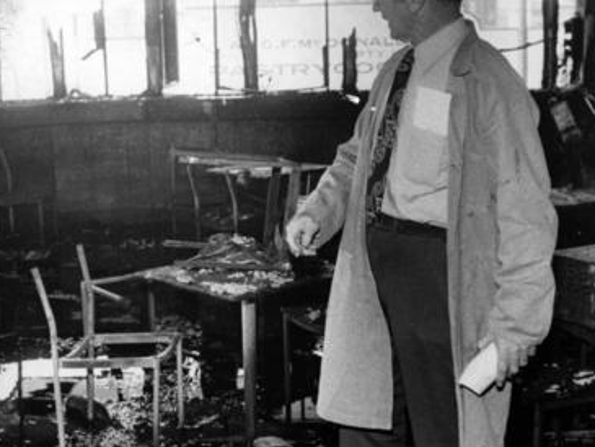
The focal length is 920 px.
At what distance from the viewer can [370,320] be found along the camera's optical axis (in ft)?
10.2

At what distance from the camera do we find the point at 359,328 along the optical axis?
313 centimetres

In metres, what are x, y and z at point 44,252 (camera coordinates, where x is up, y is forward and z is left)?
(-0.33, 10.50, 2.90)

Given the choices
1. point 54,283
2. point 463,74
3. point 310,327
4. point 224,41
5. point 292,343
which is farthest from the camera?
point 224,41

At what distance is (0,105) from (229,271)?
8.36 meters

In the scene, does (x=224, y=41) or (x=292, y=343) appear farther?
(x=224, y=41)

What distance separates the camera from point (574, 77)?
13.0 m

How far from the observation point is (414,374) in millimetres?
3037

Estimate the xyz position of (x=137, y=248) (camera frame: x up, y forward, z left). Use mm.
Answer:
(-297, 10796, 1881)

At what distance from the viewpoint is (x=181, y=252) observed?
412 inches

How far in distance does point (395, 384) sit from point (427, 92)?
994mm

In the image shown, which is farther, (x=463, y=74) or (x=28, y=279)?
(x=28, y=279)

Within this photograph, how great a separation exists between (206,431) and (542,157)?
3.10 m

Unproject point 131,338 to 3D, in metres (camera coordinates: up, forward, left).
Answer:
(-0.63, 5.01, 0.91)

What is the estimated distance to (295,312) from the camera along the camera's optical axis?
509 cm

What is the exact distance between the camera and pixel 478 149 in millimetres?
2812

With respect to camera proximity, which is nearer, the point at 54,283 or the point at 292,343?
the point at 292,343

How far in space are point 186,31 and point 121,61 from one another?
1.50 meters

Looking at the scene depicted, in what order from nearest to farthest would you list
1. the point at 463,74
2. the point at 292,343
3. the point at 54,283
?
the point at 463,74
the point at 292,343
the point at 54,283

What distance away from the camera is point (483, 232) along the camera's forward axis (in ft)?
9.24

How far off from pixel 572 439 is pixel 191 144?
8458 millimetres

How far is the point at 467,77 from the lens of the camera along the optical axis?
9.32ft

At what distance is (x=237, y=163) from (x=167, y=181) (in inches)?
137
